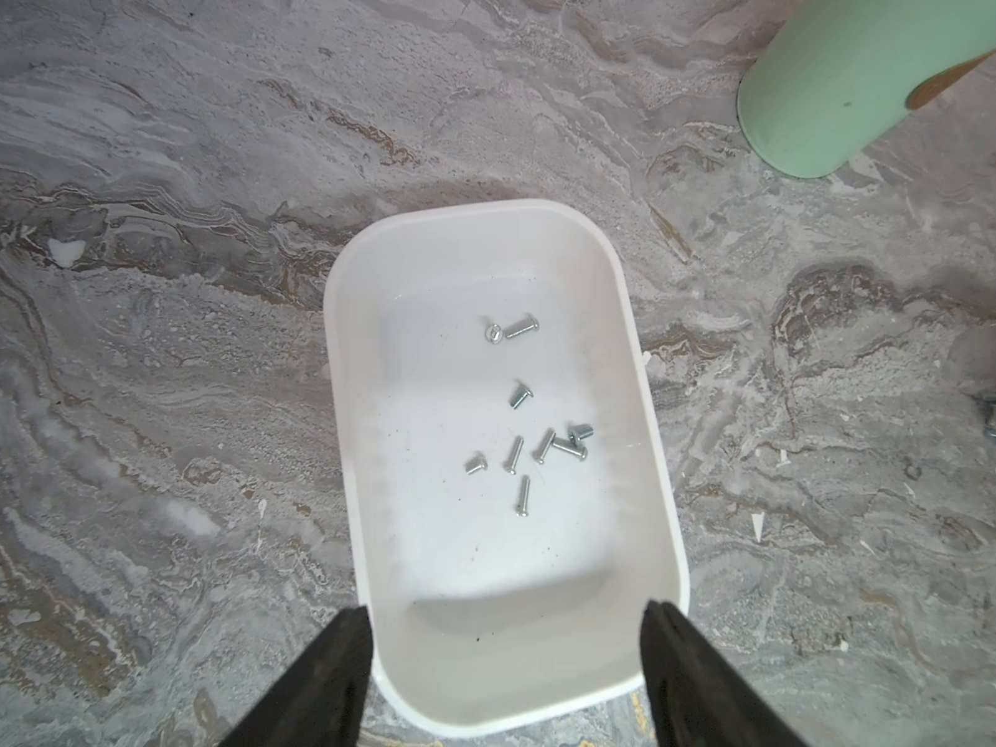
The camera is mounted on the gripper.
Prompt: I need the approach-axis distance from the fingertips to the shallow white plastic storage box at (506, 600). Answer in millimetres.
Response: 111 mm.

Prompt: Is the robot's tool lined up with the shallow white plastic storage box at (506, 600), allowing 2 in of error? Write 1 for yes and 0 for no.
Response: 0

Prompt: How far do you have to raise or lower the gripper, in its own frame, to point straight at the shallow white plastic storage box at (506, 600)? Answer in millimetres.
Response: 140 mm down.

